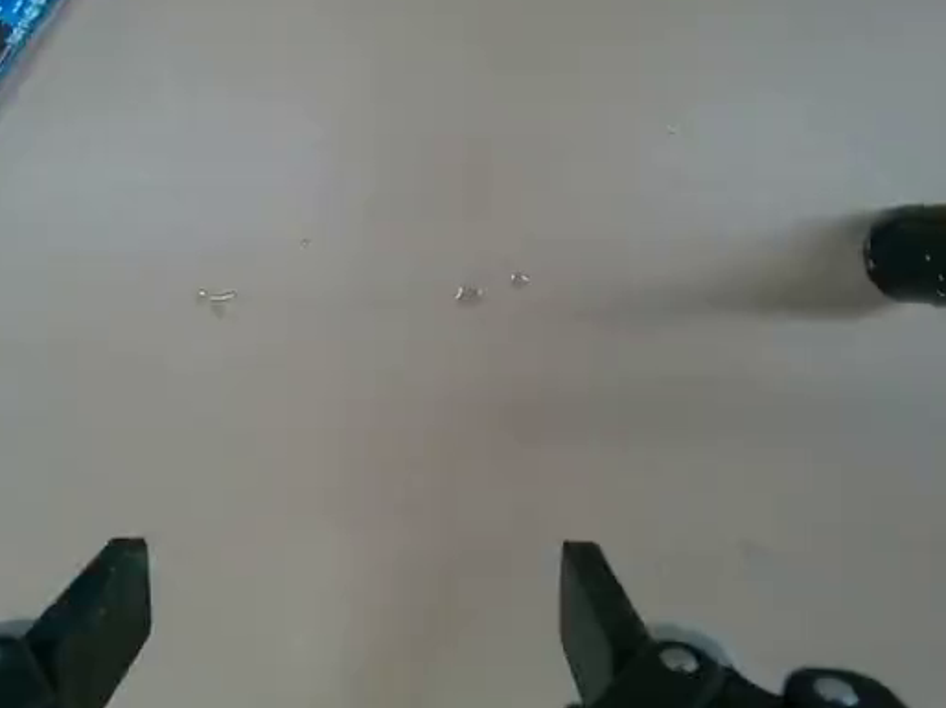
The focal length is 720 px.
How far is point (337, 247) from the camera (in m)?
0.64
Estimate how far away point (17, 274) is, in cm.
64.4
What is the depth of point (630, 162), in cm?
63.0
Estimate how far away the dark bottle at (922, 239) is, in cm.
60.0
